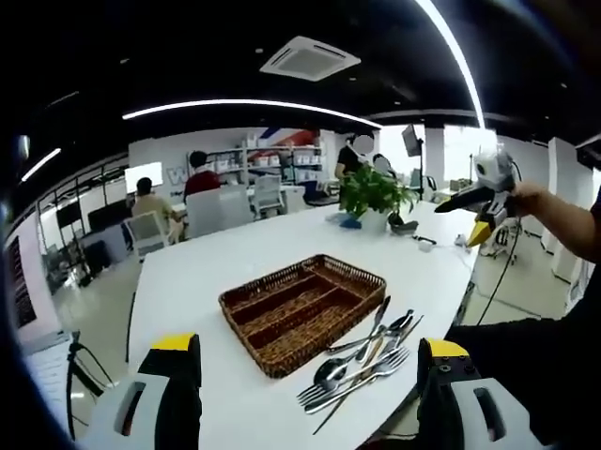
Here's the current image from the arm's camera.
1. Is the white table at pixel (225,267) less than 0.4 m from the camera? Write 1 for yes and 0 for no.
0
2. For this image, determine the depth of the wicker tray at pixel (300,308).
about 0.397 m
3. How far into the scene is the spot at pixel (196,260), counting from the camera?
about 0.750 m
4. The wicker tray at pixel (300,308) from the spot at pixel (328,367), distance?
about 0.140 m
5. What's the distance to the spot at pixel (330,157) from the camera position?
about 5.829 m
6. i need the depth for the spot at pixel (328,367)
about 0.290 m
7. How far back from the spot at pixel (280,360) is the spot at pixel (285,127) along the optical axis?
about 4.648 m
